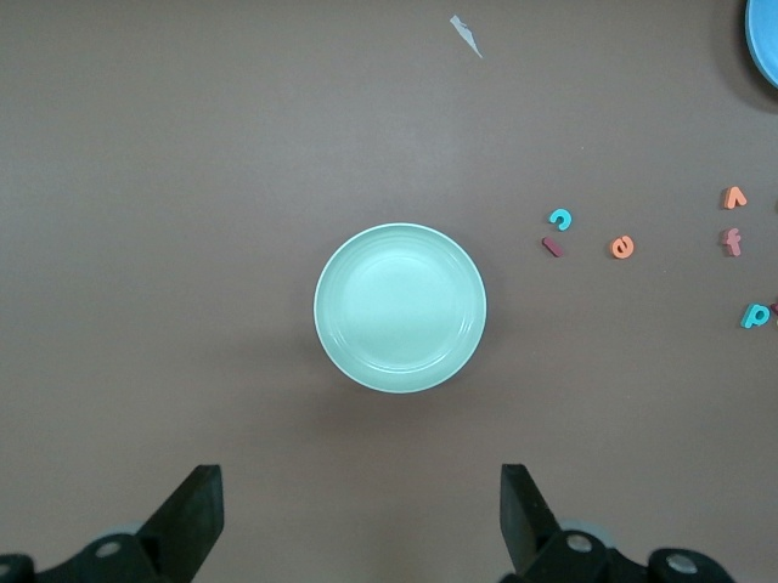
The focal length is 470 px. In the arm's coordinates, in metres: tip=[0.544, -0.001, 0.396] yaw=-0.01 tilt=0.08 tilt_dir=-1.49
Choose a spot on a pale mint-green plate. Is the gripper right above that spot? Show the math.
Pale mint-green plate: pixel (401, 296)
Spot straight below the gripper: (381, 293)
Gap right in the image ≈ 0.024 m
Gap up in the image ≈ -0.005 m
Image right, in the arm's axes = (cos(yaw), sin(yaw)) = (cos(-0.01), sin(-0.01)) = (1.000, -0.010)
Image up, in the arm's axes = (-sin(yaw), cos(yaw)) = (0.010, 1.000)
Move = gap right * image right + gap up * image up = 0.024 * (1.000, -0.010) + (-0.005) * (0.010, 1.000) = (0.024, -0.005) m
Target = tip + move = (0.544, -0.001) + (0.024, -0.005) = (0.568, -0.006) m
Distance to move = sqrt(0.024^2 + (-0.005)^2) = 0.025 m
Lined up (within 0.02 m)? 0.025 >= 0.02, so no
